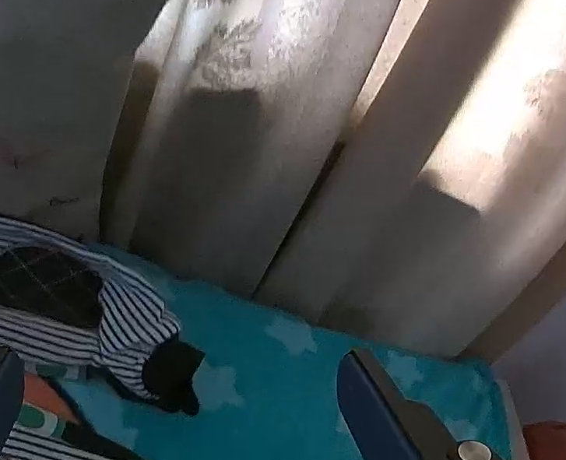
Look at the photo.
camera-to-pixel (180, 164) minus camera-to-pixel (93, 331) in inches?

~2.3 inches

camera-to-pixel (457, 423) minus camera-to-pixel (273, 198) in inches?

~3.2 inches

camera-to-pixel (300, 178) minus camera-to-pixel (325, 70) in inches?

~2.5 inches

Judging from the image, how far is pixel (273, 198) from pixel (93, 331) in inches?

~7.5 inches

